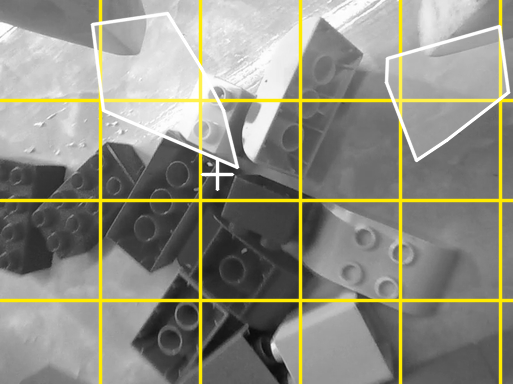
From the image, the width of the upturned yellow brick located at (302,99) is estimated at 3.6 cm.
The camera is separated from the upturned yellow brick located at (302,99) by 15.0 cm.
